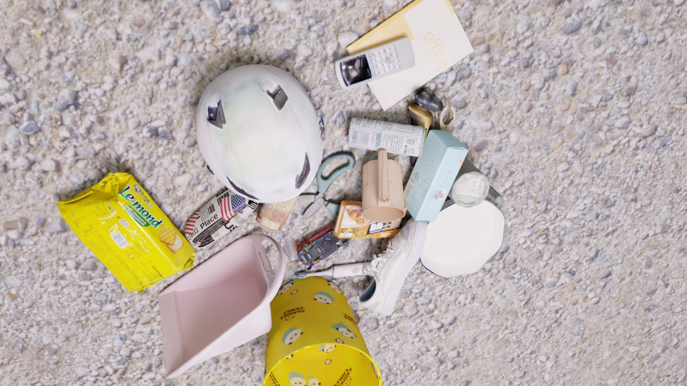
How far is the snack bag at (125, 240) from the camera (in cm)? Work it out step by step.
Opposite edges: (88, 188), (165, 278)
Actual size across the view ≈ 22.6 cm
Apparent size = √((165 − 88)² + (278 − 188)²) = 118 px
Focal length ≈ 490 px
Depth = focal length × actual size / apparent size = 490 × 22.6 / 118 = 93.8 cm
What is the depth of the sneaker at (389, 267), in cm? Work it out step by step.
Opposite edges: (414, 220), (370, 310)
Actual size across the view ≈ 21.4 cm
Apparent size = √((414 − 370)² + (310 − 220)²) = 100 px
Depth = focal length × actual size / apparent size = 490 × 21.4 / 100 = 104.9 cm
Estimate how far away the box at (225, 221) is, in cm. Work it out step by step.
Opposite edges: (188, 241), (244, 198)
Actual size across the view ≈ 14.1 cm
Apparent size = √((244 − 188)² + (241 − 198)²) = 71 px
Depth = focal length × actual size / apparent size = 490 × 14.1 / 71 = 97.3 cm
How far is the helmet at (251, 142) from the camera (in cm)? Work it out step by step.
Opposite edges: (259, 64), (259, 202)
Actual size across the view ≈ 24.1 cm
Apparent size = 202 − 64 = 138 px
Depth = focal length × actual size / apparent size = 490 × 24.1 / 138 = 85.6 cm
